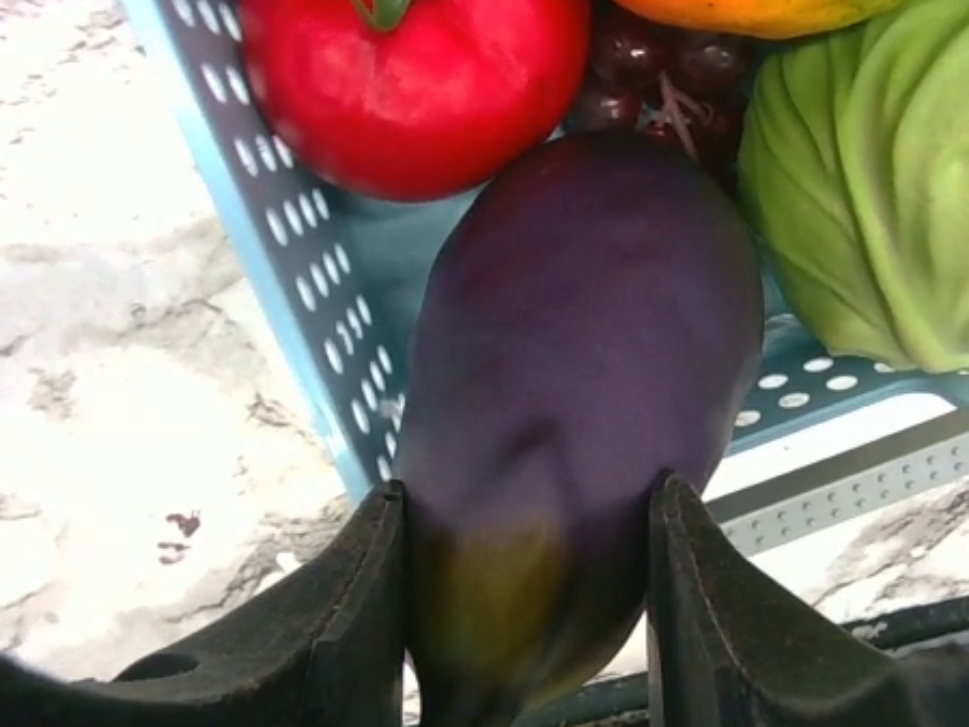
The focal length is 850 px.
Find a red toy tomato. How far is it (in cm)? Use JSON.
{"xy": [408, 110], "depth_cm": 17.3}
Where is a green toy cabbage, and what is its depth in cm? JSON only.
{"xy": [957, 190], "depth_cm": 16.8}
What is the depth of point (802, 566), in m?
0.303
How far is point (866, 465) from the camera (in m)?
0.199
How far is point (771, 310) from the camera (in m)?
0.266
